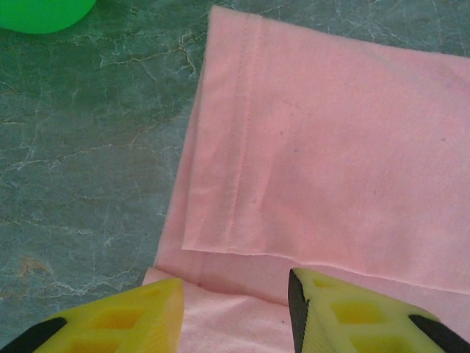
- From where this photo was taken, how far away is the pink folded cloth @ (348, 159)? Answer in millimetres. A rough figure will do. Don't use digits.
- one hundred forty millimetres
